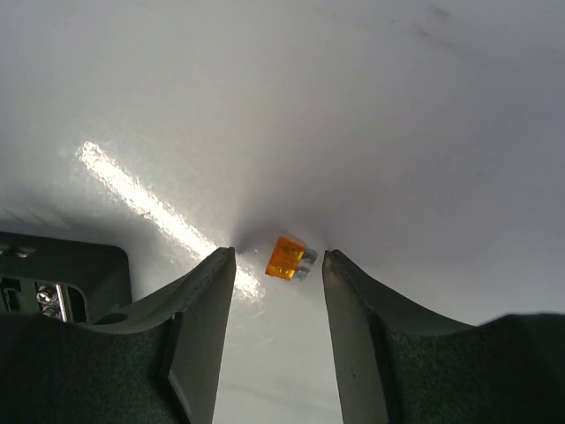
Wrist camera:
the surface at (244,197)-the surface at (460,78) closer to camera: The surface at (460,78).
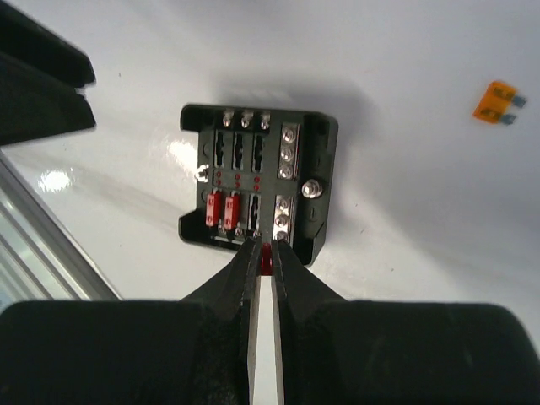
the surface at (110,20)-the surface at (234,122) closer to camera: The surface at (234,122).
